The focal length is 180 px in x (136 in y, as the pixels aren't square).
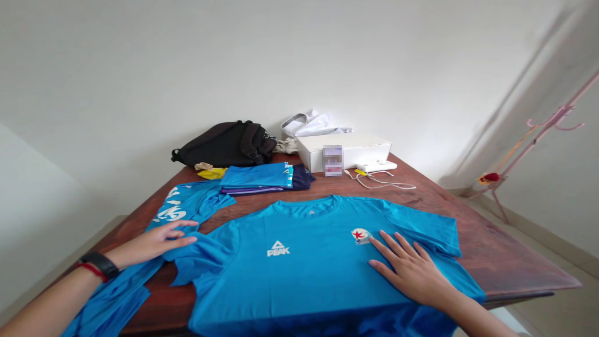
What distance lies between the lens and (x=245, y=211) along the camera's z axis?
53.8 centimetres

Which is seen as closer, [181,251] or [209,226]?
[181,251]

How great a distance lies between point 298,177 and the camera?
2.212ft

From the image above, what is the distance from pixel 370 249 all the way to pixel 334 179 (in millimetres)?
346

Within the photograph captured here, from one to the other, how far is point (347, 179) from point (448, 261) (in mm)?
398

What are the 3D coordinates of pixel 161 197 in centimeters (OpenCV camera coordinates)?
(-48.3, 13.4, 63.6)

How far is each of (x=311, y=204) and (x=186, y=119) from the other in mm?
1041

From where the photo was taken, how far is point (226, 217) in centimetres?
51.9

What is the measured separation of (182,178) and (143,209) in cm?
22.0

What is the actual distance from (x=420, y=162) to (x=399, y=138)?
0.995ft

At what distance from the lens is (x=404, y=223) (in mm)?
447

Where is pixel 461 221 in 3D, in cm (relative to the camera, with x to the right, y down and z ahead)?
(42.7, 18.3, 45.5)

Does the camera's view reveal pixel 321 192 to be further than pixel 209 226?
Yes

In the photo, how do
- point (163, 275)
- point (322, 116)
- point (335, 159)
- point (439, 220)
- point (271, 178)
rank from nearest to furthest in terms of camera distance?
point (163, 275) → point (439, 220) → point (271, 178) → point (335, 159) → point (322, 116)

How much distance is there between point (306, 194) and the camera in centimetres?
59.2

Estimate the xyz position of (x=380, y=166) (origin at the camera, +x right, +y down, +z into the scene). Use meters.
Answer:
(0.322, -0.008, 0.705)

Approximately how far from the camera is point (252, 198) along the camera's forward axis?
59.4 centimetres

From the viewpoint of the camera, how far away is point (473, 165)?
1327mm

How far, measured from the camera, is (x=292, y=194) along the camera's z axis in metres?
0.590

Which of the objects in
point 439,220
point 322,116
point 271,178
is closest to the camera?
point 439,220

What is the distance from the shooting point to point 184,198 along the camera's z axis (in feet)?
1.974

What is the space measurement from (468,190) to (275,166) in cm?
190.4
